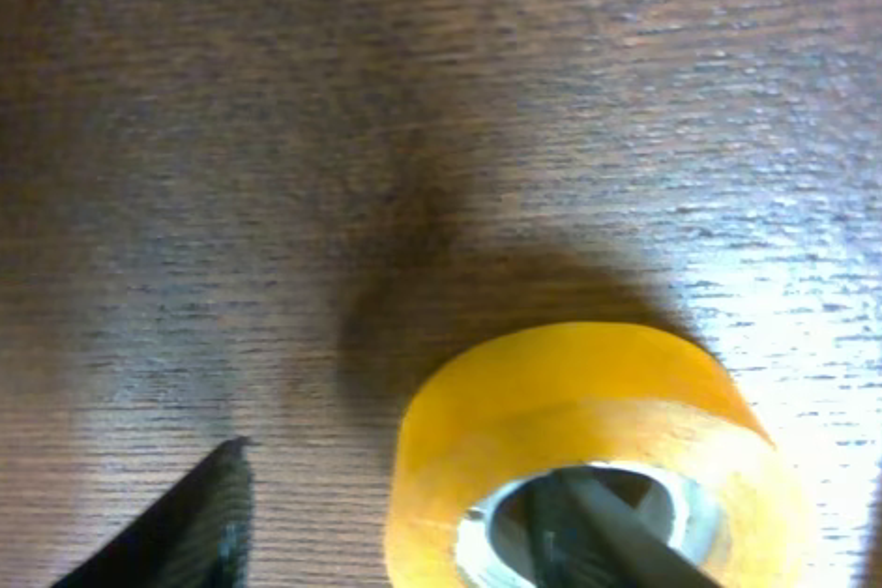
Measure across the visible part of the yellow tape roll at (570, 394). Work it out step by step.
Actual size ≈ 4.9 cm
Edge pixels: (397, 455), (778, 455)
Size in pixels = 778 − 397 = 381 px
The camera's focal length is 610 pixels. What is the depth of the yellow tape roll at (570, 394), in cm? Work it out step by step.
Depth = focal length × actual size ÷ size in pixels = 610 × 4.9 ÷ 381 = 7.8 cm
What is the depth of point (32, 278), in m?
0.097
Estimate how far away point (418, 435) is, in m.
0.087
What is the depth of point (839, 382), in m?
0.089
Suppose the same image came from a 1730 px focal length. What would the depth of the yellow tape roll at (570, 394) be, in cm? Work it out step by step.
Depth = focal length × actual size ÷ size in pixels = 1730 × 4.9 ÷ 381 = 22.2 cm
